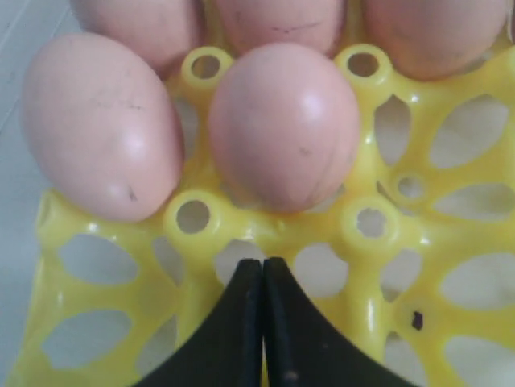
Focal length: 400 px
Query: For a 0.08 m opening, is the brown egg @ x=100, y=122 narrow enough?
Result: Yes.
